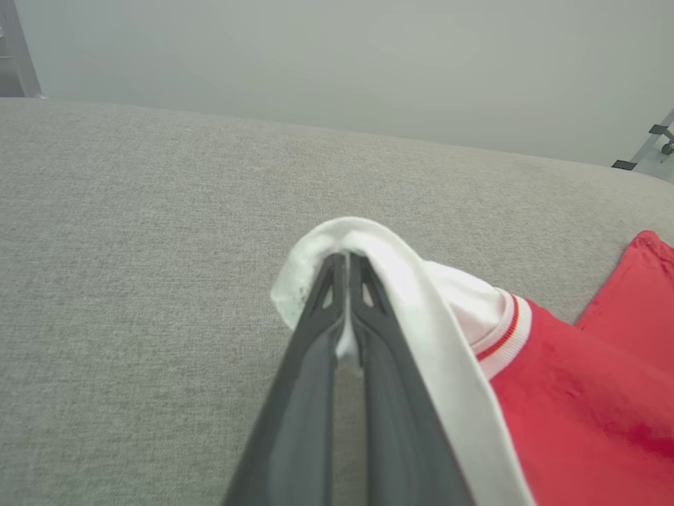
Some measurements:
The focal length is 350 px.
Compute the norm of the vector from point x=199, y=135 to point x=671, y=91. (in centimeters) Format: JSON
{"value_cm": 87.5}
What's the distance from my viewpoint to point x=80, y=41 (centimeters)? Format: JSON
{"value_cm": 47.5}
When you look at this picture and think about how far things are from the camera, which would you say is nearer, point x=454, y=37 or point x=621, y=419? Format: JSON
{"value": "point x=621, y=419"}
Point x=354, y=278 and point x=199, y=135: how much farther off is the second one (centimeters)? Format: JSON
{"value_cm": 21.8}
